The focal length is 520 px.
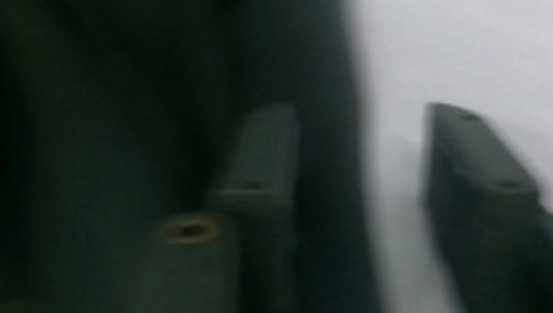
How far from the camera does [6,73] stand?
0.519 ft

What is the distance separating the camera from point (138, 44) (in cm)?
15.9

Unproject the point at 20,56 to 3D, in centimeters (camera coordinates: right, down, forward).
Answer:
(-7.6, -3.0, 15.9)

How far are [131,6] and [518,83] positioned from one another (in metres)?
0.114

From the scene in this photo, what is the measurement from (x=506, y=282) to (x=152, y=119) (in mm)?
103

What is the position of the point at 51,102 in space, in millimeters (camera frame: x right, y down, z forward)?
(-64, -16, 152)

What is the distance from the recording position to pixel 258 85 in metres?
0.144

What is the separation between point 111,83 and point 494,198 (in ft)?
0.386

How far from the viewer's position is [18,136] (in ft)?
0.487

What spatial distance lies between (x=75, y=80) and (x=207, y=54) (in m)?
0.040

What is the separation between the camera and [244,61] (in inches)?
5.84

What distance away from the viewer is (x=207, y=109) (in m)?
0.145

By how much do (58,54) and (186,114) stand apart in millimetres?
48

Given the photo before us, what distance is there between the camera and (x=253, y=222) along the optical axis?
2.97 inches

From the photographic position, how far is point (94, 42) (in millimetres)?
162

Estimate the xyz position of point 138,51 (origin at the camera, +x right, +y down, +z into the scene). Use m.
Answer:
(-0.041, -0.032, 0.158)

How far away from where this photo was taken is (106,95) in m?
0.153
